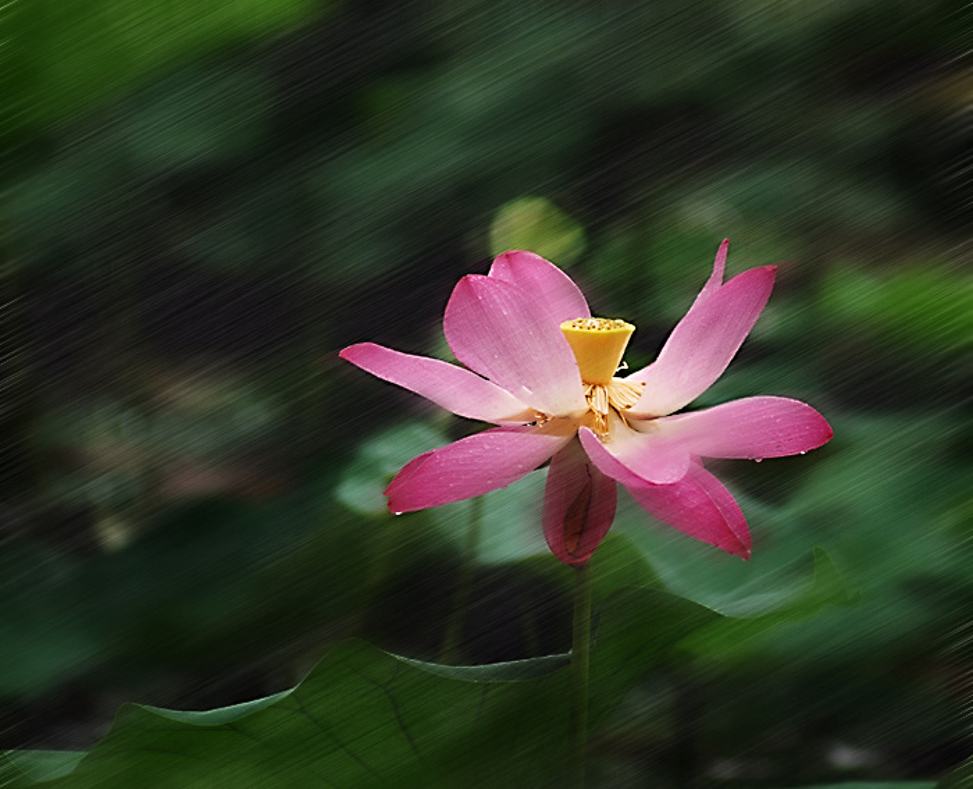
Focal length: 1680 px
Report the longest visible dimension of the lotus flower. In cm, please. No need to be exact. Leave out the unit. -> 20
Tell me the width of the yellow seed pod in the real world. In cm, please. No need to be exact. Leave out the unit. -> 3
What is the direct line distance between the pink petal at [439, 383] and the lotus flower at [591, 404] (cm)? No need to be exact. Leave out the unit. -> 6
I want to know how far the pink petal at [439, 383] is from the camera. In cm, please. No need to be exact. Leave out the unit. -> 68
